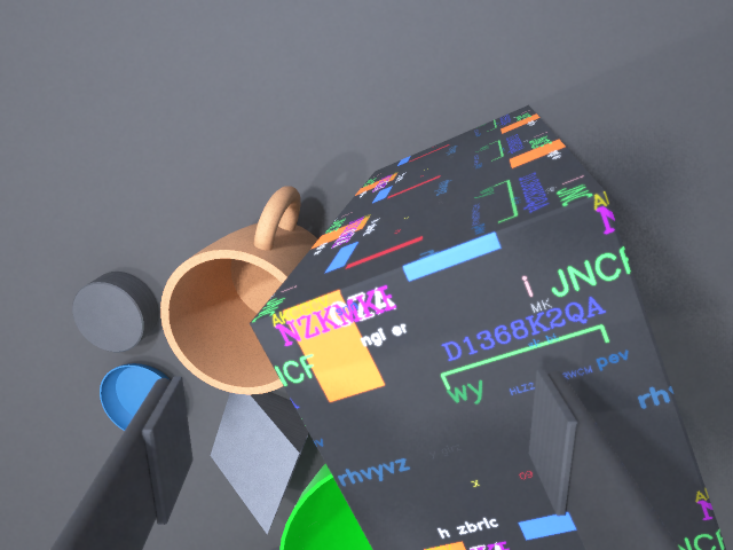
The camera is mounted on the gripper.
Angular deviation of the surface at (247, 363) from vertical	2°
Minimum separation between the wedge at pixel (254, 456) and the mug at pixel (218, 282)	0.05 meters
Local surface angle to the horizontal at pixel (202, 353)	89°
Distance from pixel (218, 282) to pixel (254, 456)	0.13 meters
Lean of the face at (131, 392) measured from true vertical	90°
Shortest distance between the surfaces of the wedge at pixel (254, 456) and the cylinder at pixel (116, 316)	0.07 meters
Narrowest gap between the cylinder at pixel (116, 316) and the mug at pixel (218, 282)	0.05 meters
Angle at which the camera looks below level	67°
